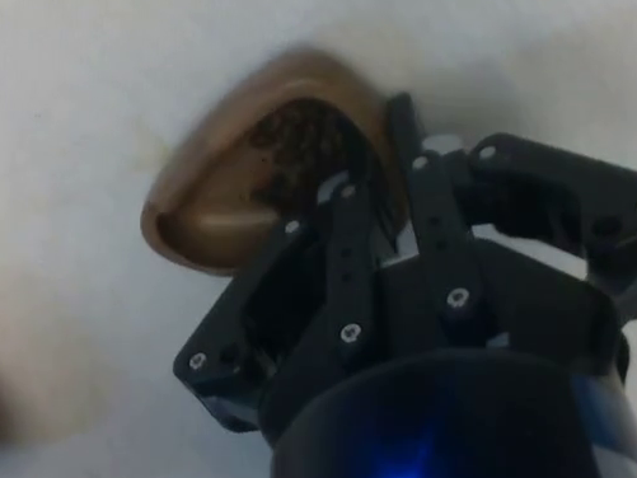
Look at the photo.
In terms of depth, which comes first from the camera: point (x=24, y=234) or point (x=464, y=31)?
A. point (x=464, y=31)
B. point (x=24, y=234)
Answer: A
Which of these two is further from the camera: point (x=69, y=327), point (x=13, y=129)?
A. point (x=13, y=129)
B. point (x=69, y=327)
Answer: B
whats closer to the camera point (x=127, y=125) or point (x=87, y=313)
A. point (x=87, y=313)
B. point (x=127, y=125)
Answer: B
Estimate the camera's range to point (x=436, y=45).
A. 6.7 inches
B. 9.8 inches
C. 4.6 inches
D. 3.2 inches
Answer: B
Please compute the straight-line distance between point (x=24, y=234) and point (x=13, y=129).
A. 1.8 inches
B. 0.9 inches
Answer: A
